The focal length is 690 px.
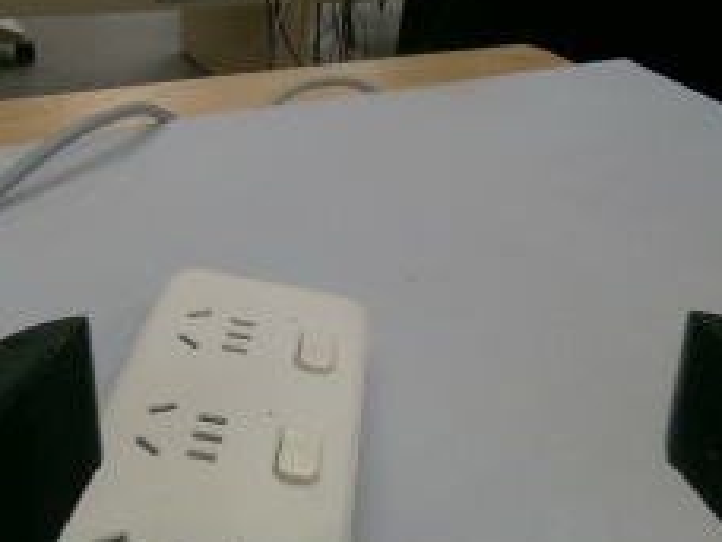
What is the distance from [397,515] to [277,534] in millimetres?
56

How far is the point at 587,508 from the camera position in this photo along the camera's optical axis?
223mm

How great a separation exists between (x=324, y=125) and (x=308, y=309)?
21.7 cm

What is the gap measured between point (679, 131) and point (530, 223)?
22.4 centimetres

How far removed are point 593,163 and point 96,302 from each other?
1.068 ft

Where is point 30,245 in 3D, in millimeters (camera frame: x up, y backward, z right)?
(11, -276, -137)

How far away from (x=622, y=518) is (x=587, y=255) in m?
0.16

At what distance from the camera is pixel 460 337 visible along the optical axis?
0.28 meters

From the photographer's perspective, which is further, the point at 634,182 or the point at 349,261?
the point at 634,182

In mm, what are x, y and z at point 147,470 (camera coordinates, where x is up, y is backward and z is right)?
(-50, -167, -54)

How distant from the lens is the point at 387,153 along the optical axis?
406 millimetres

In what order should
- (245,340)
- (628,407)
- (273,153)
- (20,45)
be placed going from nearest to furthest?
1. (245,340)
2. (628,407)
3. (273,153)
4. (20,45)

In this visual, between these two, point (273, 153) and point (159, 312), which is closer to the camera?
point (159, 312)

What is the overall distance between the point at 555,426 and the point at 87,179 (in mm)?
238

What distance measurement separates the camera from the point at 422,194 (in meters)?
0.37

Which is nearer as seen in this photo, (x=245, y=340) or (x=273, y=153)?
(x=245, y=340)

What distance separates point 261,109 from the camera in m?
0.43

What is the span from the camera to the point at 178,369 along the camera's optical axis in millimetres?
197

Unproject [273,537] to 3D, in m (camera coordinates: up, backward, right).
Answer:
(-0.064, -0.160, -0.021)

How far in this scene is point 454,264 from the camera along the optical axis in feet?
1.07

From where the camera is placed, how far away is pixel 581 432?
25.2 cm

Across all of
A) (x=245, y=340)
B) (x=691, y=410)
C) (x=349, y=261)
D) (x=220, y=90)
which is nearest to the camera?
(x=691, y=410)

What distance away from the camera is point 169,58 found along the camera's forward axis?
2.07m
